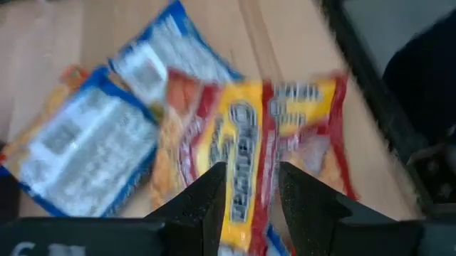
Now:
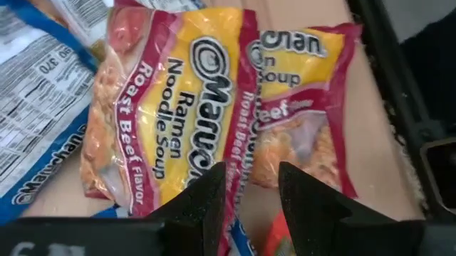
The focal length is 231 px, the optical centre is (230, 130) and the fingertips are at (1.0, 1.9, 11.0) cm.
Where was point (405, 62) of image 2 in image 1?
[389, 89]
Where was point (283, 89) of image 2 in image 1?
[294, 126]
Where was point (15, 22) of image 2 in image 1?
[101, 94]
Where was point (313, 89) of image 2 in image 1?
[317, 122]
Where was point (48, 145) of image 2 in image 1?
[126, 179]
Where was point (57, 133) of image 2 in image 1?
[131, 170]
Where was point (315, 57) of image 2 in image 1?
[316, 98]
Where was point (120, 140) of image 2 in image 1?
[182, 171]
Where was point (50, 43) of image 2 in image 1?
[124, 106]
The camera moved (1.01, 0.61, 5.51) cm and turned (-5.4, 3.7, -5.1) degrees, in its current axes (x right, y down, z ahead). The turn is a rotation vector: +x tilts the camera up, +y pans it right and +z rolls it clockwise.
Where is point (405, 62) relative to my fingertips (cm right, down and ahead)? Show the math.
In image 1: (389, 89)
Lens distortion: small
With the camera's turn undone = (389, 89) rotated by (5.4, -3.7, 5.1) degrees = (374, 82)
Shift in x = 374 - 405 = -31 px
Pixels from centre = 374 - 230 = 144 px
Depth = (focal length * move right - pixels from centre * move ahead) / shift = (231 * 1.01 - 144 * 5.51) / (-31) = (233.31 - 793.44) / (-31) = -560.13 / (-31) = 18.1 cm
Right of the camera ≈ 13.9 cm
Down from the camera ≈ -5.4 cm
Offset = (right, down, depth) - fingertips = (13.9, -5.4, 18.1) - (1.0, 1.9, 11.0) = (12.9, -7.3, 7.1) cm
If I closed now, would that point be between the fingertips? no
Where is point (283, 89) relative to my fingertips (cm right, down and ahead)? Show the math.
In image 1: (294, 126)
Lens distortion: small
With the camera's turn undone = (294, 126) rotated by (5.4, -3.7, 5.1) degrees = (280, 109)
Shift in y = 109 - 89 = 20 px
Pixels from centre = 109 - 130 = -21 px
Depth = (focal length * move down - pixels from centre * move ahead) / shift = (231 * 0.61 - (-21) * 5.51) / 20 = (140.91 - (-115.71)) / 20 = 256.62 / 20 = 12.8 cm
Right of the camera = (x - centre x) * depth / focal length = (283 - 230) * 12.8 / 231 = 2.9 cm
Down from the camera = (y - centre y) * depth / focal length = (89 - 130) * 12.8 / 231 = -2.3 cm
Offset = (right, down, depth) - fingertips = (2.9, -2.3, 12.8) - (1.0, 1.9, 11.0) = (1.9, -4.2, 1.8) cm
If I closed now, would that point be between the fingertips? no
